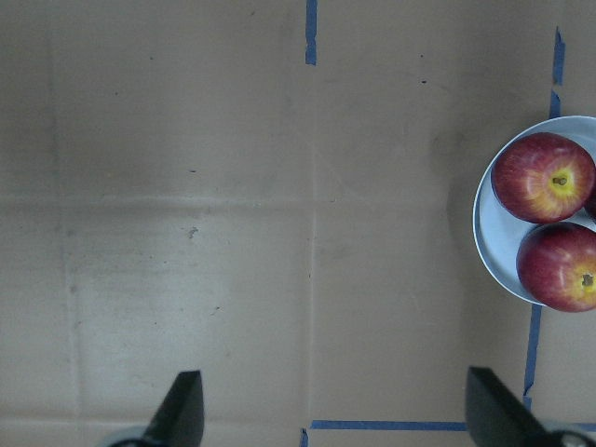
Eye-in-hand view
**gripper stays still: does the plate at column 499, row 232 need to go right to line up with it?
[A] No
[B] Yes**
[A] No

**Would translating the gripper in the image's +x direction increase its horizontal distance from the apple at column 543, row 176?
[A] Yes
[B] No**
[B] No

